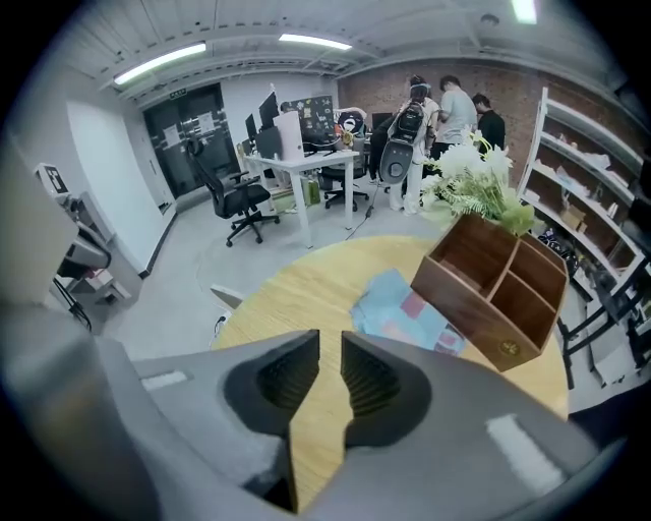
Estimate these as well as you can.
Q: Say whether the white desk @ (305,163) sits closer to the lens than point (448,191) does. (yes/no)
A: no
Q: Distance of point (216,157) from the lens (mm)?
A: About 2893 millimeters.
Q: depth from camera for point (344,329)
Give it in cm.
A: That's 19.6 centimeters.
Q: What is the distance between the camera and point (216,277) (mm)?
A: Looks like 1231 millimeters.
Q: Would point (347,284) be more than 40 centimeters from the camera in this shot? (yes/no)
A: no
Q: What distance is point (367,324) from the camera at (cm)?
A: Somewhere near 17.1 centimeters.
